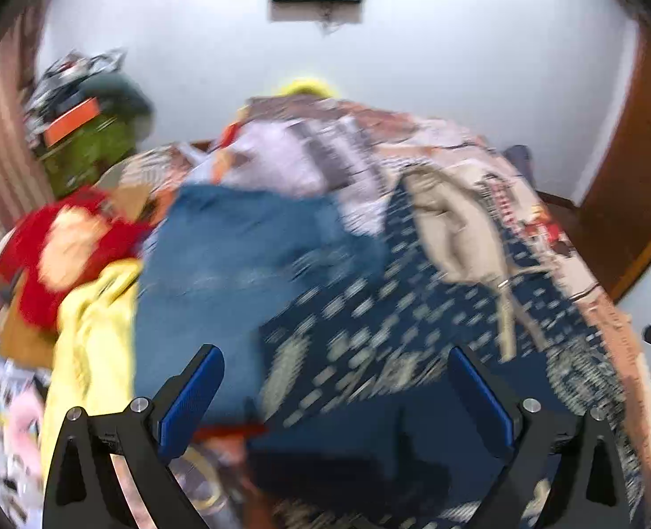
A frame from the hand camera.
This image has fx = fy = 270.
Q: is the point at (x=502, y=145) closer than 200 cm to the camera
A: yes
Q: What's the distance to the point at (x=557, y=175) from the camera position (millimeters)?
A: 1374 mm
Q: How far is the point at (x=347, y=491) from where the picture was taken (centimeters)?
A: 15.5 cm
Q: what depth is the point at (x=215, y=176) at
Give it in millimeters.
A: 432 mm
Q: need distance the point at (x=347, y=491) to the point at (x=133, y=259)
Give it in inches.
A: 18.5 in
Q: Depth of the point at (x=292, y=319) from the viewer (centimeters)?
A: 20.8 cm
